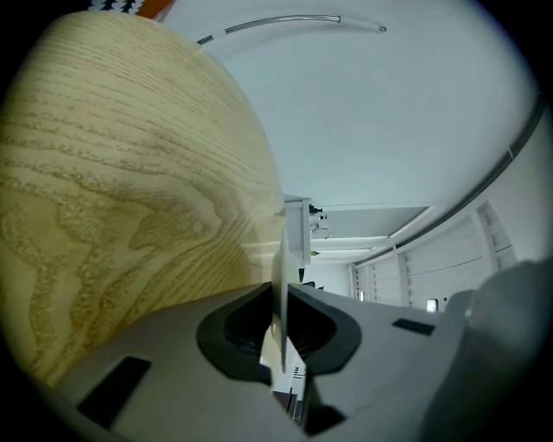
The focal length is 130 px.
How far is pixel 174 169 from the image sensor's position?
6.4 centimetres

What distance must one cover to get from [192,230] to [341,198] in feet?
3.534

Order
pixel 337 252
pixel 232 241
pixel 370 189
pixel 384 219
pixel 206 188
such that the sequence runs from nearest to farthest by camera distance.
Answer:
pixel 206 188 < pixel 232 241 < pixel 370 189 < pixel 384 219 < pixel 337 252

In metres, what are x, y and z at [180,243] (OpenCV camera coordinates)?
(-0.056, 0.013, 0.067)

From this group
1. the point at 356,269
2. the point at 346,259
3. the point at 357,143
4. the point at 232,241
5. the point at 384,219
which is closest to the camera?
the point at 232,241

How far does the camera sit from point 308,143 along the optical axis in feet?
1.917

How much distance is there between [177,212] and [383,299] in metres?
4.337

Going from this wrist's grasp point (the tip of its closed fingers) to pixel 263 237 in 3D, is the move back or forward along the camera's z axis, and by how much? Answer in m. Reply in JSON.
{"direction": "forward", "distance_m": 0.100}

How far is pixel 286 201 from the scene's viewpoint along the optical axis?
1044 millimetres

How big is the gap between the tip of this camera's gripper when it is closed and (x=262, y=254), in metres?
0.091

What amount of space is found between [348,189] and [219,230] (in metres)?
0.978

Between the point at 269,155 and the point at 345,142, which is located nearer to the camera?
the point at 269,155

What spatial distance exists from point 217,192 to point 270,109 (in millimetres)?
558

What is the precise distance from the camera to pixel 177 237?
0.214ft

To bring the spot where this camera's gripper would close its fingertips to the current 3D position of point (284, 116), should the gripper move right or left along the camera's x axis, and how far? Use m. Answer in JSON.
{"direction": "right", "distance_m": 0.031}

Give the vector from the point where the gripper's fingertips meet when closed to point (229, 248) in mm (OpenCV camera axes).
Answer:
(-51, -28, 7)

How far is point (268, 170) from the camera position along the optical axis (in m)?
0.275

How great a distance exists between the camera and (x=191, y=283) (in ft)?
0.230

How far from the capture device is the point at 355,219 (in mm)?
1595

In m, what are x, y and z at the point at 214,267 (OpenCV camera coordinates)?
(-0.048, 0.036, 0.094)

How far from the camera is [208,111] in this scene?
89mm

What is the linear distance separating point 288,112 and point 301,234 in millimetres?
726

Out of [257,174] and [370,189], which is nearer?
[257,174]

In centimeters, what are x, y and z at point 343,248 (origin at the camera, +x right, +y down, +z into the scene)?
(136.3, 54.4, 241.9)

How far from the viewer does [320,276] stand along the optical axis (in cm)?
432.6

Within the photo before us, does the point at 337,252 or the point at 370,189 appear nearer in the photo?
the point at 370,189

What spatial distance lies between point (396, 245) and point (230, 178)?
3317 millimetres
